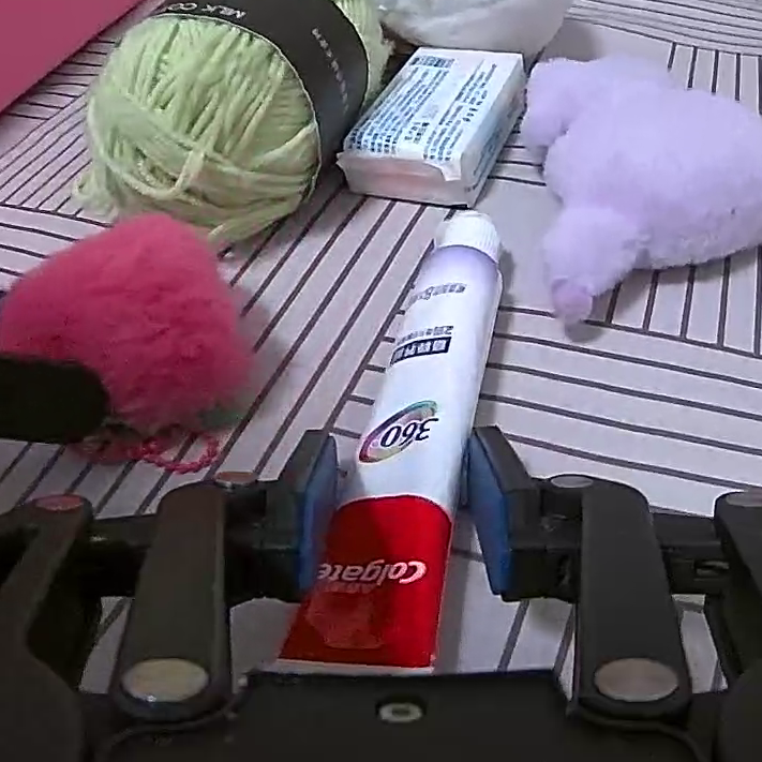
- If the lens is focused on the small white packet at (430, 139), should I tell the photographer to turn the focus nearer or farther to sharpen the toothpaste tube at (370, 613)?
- Nearer
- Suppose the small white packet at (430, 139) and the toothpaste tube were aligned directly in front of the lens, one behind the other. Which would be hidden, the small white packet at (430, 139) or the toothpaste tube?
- The small white packet
